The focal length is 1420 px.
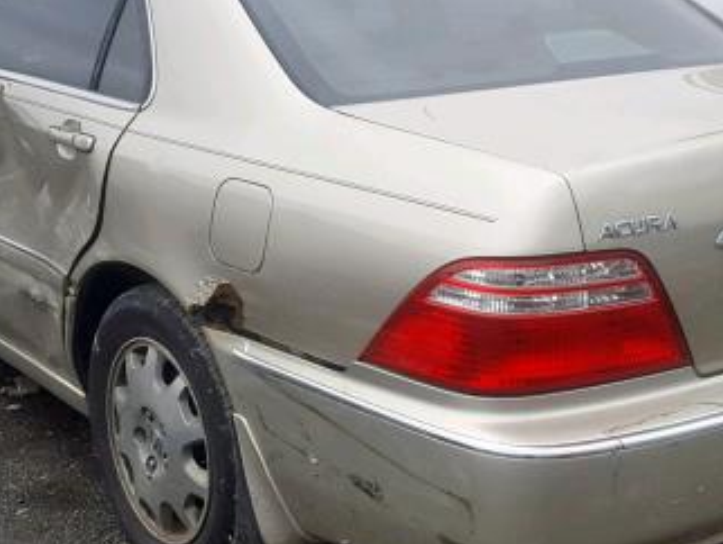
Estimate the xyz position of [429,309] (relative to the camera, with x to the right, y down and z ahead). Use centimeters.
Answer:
(11, 6, 238)

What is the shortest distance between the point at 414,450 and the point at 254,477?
0.51m

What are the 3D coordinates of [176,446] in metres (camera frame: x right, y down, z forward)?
(-0.39, 0.37, 3.06)

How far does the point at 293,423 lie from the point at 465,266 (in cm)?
51

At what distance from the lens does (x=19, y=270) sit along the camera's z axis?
357 centimetres

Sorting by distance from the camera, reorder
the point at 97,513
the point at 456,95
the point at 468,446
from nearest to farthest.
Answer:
the point at 468,446
the point at 456,95
the point at 97,513

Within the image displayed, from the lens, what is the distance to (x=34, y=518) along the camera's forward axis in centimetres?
357

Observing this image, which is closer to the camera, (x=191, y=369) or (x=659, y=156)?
(x=659, y=156)

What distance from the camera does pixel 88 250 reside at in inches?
127

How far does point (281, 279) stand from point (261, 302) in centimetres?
8

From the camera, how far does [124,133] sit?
10.3 feet

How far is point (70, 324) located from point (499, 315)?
4.60 ft

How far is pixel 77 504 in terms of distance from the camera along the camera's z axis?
12.0 ft

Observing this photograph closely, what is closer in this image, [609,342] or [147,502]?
[609,342]

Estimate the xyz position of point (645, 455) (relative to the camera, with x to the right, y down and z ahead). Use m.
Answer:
(0.47, 0.30, 2.37)

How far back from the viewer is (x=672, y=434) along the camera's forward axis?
2395mm

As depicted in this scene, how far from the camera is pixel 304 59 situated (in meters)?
2.92

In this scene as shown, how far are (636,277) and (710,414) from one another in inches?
10.9

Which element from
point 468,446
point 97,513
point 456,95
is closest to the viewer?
point 468,446

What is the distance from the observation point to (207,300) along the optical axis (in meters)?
2.77

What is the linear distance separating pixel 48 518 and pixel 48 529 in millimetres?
66

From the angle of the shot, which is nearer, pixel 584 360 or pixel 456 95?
pixel 584 360

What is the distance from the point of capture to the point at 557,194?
234cm
